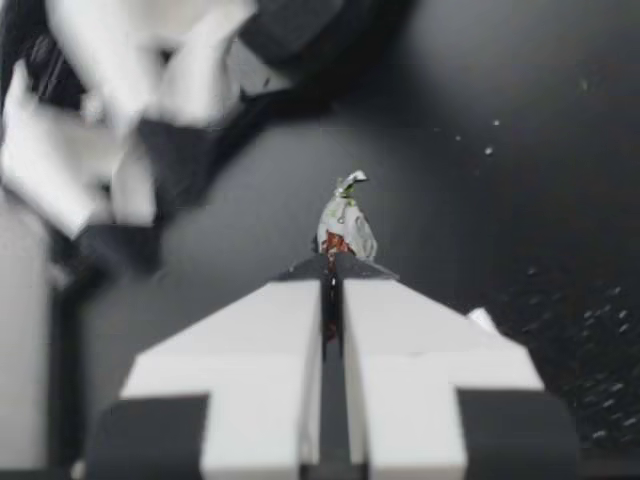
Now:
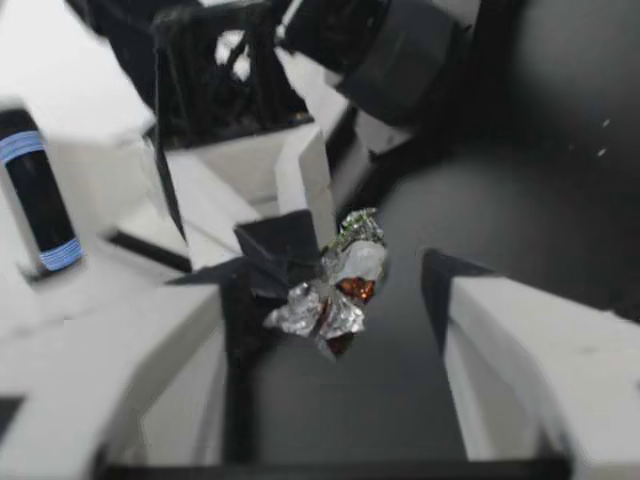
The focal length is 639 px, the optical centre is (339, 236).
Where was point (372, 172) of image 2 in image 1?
[241, 112]
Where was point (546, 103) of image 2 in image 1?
[438, 86]
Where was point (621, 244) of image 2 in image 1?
[493, 246]
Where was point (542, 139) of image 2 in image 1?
[429, 122]
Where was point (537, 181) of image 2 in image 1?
[418, 164]
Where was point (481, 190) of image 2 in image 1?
[358, 159]
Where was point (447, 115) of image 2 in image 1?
[332, 70]
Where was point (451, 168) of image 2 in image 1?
[328, 128]
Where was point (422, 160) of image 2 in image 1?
[297, 111]
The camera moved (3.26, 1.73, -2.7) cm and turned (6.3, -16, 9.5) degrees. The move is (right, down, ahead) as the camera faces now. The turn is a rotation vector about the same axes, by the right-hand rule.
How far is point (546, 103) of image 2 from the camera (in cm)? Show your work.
Same point in image 1: (438, 86)
Lens distortion: small
Without the rotation = (438, 86) rotated by (-6.3, 16, -9.5) degrees = (606, 119)
Disparity in x = 606 - 546 = 60 px
Pixels from centre = 606 - 339 = 267 px
Depth = (focal length * move right - pixels from centre * move ahead) / disparity = (639 * 3.26 - 267 * (-2.7)) / 60 = (2083.14 - (-720.9)) / 60 = 2804.04 / 60 = 46.7 cm
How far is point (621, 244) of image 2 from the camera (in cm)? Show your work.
Same point in image 1: (493, 246)
Lens distortion: small
Without the rotation = (493, 246) rotated by (-6.3, 16, -9.5) degrees = (708, 277)
Disparity in x = 708 - 621 = 87 px
Pixels from centre = 708 - 339 = 369 px
Depth = (focal length * move right - pixels from centre * move ahead) / disparity = (639 * 3.26 - 369 * (-2.7)) / 87 = (2083.14 - (-996.3)) / 87 = 3079.44 / 87 = 35.4 cm
